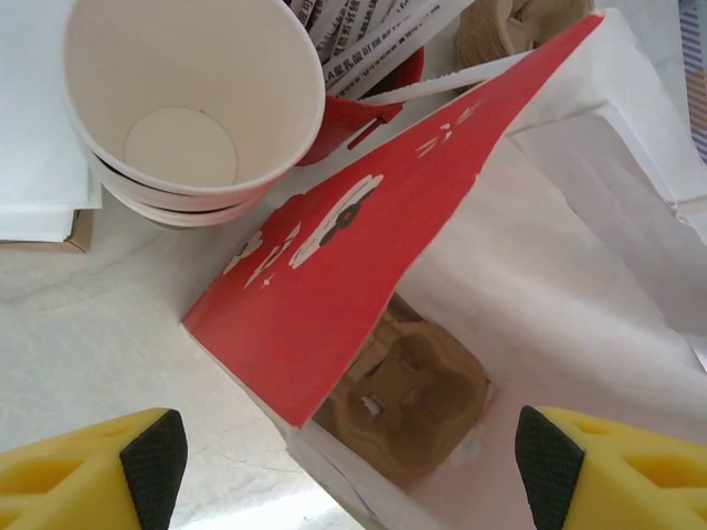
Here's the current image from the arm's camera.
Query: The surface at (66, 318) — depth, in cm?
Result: 27.3 cm
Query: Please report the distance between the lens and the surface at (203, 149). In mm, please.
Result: 246 mm
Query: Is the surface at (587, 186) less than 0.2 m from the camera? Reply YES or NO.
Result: YES
